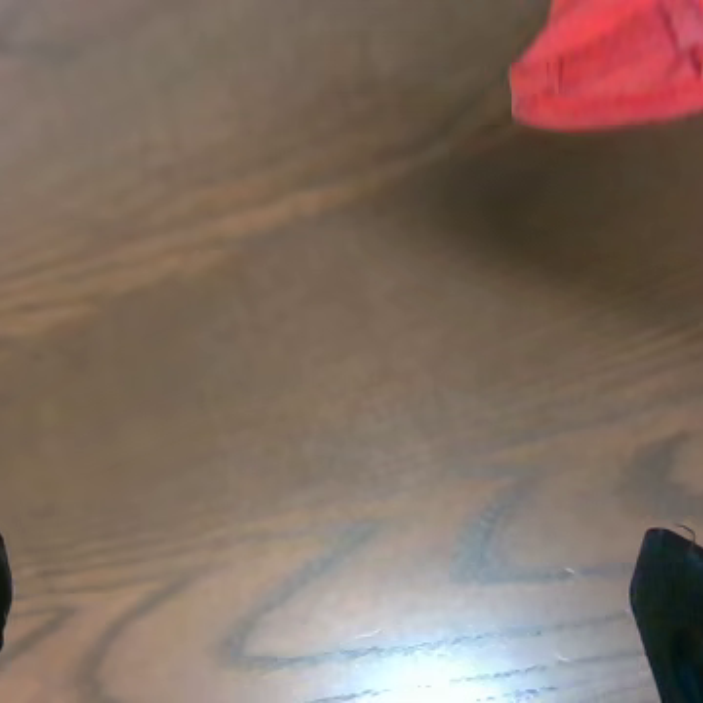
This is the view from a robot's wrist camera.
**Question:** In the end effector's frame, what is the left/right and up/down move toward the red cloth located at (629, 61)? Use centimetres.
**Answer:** right: 16.4 cm, up: 7.2 cm

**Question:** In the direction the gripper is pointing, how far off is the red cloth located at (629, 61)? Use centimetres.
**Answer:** around 29.8 cm

